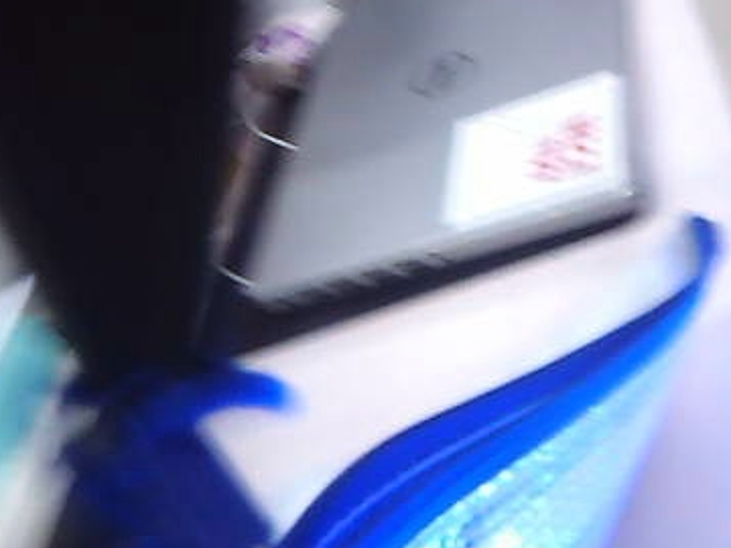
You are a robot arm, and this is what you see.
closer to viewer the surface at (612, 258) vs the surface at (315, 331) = The surface at (612, 258).
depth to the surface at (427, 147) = 54.7 centimeters.
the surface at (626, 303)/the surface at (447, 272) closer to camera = The surface at (626, 303).
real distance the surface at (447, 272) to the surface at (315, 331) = 8.4 centimeters.
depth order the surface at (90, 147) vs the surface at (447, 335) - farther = The surface at (447, 335).
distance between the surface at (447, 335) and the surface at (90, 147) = 38.0 centimeters.
